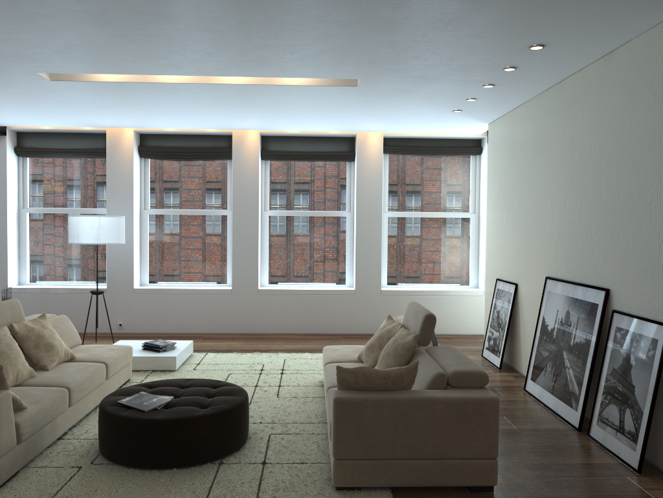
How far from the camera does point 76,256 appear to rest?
880 cm

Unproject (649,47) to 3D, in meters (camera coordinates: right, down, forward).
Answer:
(2.22, -1.41, 4.01)

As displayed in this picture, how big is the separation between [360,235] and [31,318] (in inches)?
182

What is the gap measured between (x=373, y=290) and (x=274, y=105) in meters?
3.31

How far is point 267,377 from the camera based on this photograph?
19.9 ft

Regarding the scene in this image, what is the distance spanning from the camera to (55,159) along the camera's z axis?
8.77m

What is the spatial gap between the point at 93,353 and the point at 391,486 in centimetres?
330

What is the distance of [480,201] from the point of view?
29.3 ft

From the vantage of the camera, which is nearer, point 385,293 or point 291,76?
point 291,76

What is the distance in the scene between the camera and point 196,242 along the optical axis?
349 inches

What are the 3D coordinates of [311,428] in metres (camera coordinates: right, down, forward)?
(-0.16, 1.40, 4.49)

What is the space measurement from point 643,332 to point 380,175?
5.10 meters

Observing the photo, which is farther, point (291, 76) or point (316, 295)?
point (316, 295)

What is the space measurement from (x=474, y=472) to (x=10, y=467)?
2.81 meters

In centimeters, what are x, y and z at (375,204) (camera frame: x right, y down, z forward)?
(65, -66, 860)

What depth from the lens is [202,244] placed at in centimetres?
886

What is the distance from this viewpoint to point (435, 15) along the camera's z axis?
3.79 meters

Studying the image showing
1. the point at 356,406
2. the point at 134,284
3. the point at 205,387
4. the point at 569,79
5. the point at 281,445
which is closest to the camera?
the point at 356,406

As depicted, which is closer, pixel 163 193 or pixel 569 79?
pixel 569 79

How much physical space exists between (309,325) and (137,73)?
4564 millimetres

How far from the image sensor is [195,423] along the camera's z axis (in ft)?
12.3

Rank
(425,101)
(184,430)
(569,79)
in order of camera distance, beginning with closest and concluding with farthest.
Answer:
(184,430) → (569,79) → (425,101)

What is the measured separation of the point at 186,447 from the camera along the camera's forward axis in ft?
12.2
